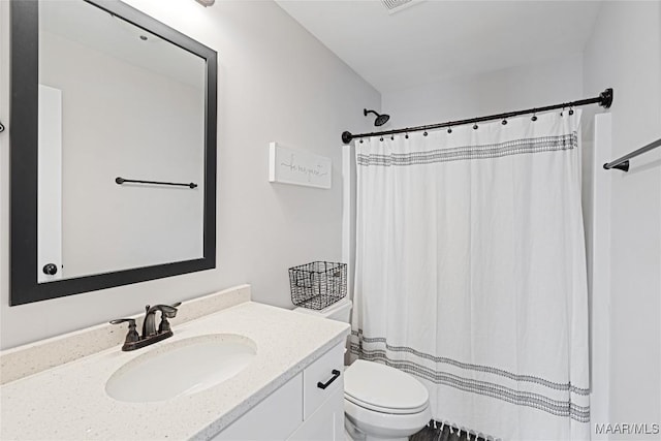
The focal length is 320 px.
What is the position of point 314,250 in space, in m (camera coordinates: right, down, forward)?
(-0.10, 0.19, 2.00)

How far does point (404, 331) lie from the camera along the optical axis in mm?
2117

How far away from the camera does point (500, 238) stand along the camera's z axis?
1832 millimetres

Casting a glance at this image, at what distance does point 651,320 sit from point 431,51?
1.81 metres

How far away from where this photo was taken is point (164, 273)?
3.78 feet

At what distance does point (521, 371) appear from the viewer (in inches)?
69.6

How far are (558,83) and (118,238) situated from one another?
8.88 ft

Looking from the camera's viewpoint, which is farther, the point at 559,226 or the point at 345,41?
the point at 345,41

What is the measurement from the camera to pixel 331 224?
7.14 ft

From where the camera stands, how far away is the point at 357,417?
1431 mm

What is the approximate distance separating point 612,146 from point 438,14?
1.08 metres

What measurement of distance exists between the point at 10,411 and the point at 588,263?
2.28 m

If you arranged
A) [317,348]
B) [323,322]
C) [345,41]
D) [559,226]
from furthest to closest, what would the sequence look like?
[345,41] → [559,226] → [323,322] → [317,348]

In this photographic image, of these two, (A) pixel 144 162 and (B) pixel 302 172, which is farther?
(B) pixel 302 172

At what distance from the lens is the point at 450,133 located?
1953 mm

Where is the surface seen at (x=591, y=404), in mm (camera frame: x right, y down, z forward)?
(1300, 916, 1596)

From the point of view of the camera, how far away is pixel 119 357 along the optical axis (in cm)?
92

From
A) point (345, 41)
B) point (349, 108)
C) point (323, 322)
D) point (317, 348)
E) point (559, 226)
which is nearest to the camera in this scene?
point (317, 348)

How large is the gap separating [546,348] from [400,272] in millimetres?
875

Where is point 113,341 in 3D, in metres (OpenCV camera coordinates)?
(-0.67, 0.37, 0.98)

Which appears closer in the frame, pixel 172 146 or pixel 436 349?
pixel 172 146

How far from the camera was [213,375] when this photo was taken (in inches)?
42.4

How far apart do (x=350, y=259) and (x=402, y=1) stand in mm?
1578
